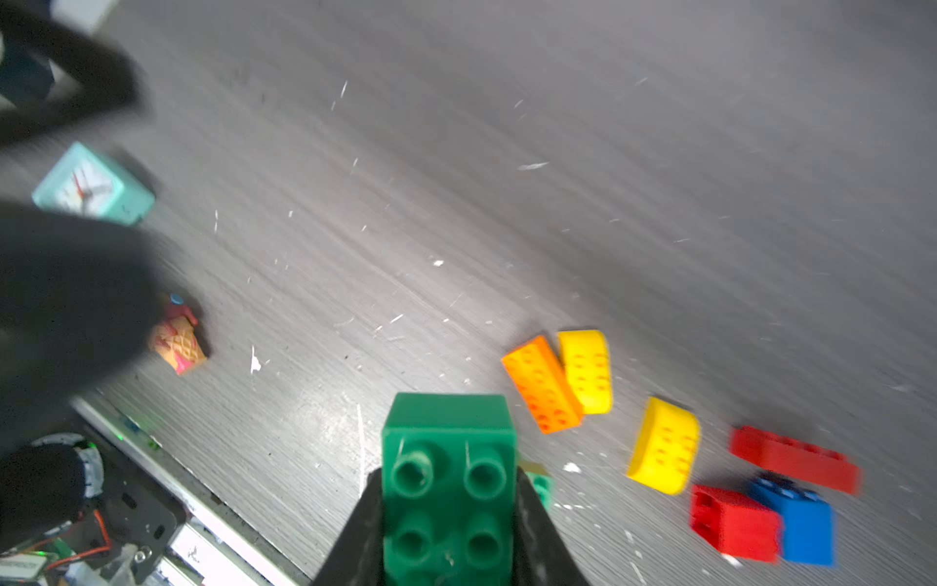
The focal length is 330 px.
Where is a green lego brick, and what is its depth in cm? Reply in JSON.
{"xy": [450, 436], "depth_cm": 7.5}
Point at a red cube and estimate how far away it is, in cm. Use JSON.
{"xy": [740, 526], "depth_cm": 23.0}
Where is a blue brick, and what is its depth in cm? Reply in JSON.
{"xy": [805, 513], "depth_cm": 22.8}
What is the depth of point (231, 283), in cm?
29.4
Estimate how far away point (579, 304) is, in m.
0.280
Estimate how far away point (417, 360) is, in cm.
28.1
